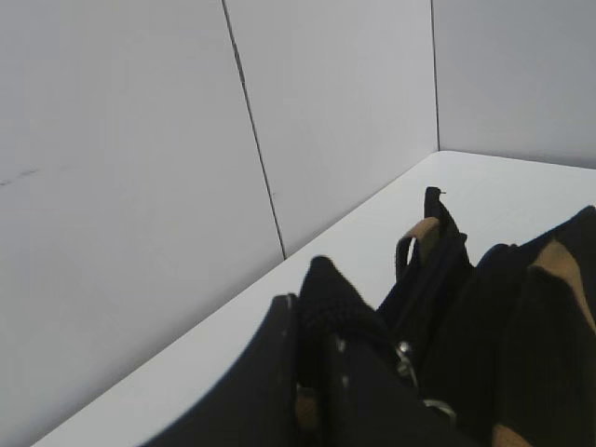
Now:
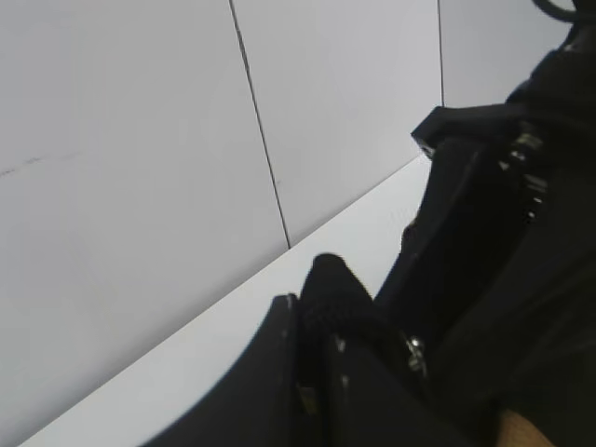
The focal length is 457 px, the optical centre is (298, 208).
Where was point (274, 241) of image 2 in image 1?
[269, 251]
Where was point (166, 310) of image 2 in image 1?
[161, 321]
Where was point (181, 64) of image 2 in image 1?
[176, 77]
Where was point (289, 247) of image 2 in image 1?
[284, 257]
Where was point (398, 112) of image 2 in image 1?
[392, 122]
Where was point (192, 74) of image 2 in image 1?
[188, 86]
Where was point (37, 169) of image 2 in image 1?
[33, 181]
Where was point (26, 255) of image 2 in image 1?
[21, 267]
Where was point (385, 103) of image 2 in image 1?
[379, 114]
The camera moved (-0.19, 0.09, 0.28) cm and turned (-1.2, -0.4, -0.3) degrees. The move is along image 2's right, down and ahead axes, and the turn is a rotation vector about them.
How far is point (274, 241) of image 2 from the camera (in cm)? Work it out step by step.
In image 1: (269, 251)
Lens distortion: small
Without the rotation = (269, 251) rotated by (1.2, 0.4, 0.3) degrees = (272, 241)
Parallax in x = 272 - 274 = -2 px, too small to triangulate
Depth ~ 57.8 cm
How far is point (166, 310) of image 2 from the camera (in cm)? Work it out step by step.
In image 1: (161, 321)
Lens distortion: small
Without the rotation = (161, 321) rotated by (1.2, 0.4, 0.3) degrees = (165, 310)
Parallax in x = 165 - 166 = -1 px, too small to triangulate
Depth ~ 48.9 cm
